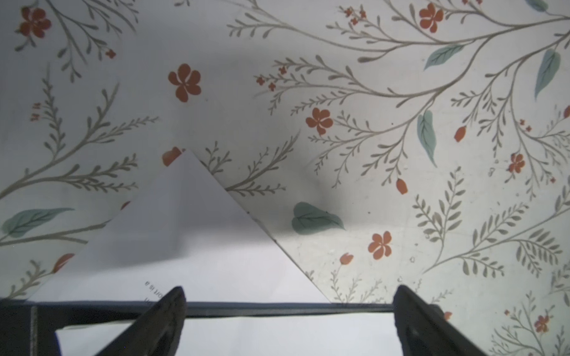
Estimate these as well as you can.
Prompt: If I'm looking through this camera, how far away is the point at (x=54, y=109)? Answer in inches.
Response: 4 inches.

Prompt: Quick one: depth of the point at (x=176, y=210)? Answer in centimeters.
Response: Somewhere near 11 centimeters.

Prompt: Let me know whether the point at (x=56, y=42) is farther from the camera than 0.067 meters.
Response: yes

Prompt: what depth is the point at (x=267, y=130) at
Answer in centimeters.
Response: I'd say 12 centimeters.

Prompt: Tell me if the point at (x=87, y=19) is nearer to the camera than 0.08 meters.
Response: no

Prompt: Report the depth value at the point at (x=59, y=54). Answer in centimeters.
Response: I'd estimate 10 centimeters.

